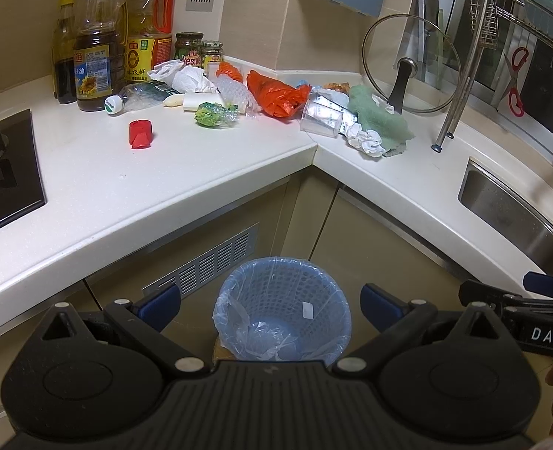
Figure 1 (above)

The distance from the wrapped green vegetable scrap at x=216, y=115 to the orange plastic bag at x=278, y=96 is 122 millimetres.
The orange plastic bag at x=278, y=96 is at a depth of 437 millimetres.
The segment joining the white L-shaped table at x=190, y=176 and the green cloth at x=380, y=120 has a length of 341 millimetres.
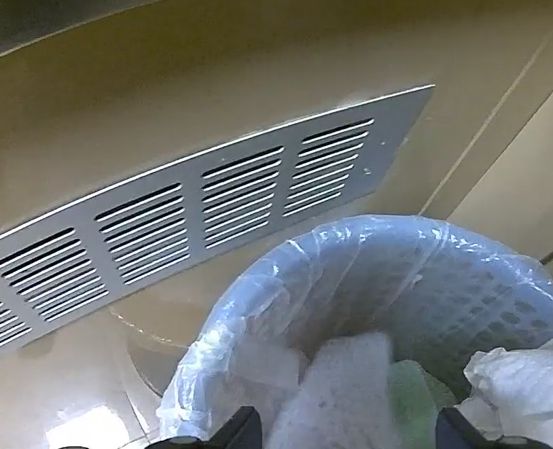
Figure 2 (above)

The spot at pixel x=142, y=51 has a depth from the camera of 111 millimetres.
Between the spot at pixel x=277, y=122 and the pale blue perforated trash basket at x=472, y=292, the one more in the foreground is the spot at pixel x=277, y=122.
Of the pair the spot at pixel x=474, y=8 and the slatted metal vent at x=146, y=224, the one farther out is the slatted metal vent at x=146, y=224.
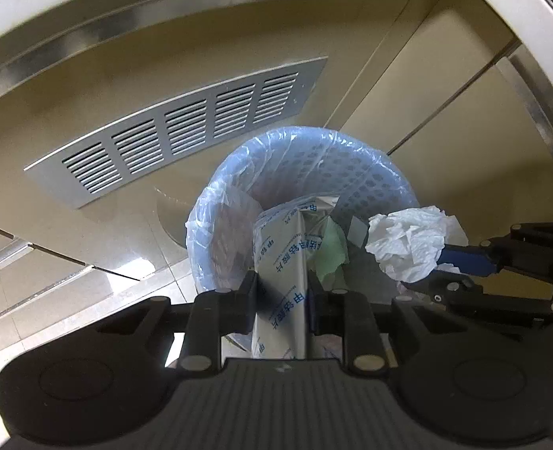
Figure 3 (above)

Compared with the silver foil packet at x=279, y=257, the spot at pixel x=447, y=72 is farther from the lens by 61 millimetres.
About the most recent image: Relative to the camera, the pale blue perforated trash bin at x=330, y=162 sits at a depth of 326 millimetres.
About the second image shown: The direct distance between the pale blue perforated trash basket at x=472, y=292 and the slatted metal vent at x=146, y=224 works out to 198 millimetres.
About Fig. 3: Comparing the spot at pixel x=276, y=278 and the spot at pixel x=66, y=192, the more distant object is the spot at pixel x=66, y=192.
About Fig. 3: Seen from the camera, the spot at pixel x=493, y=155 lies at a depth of 204 millimetres.
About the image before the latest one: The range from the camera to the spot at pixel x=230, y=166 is 172 millimetres.
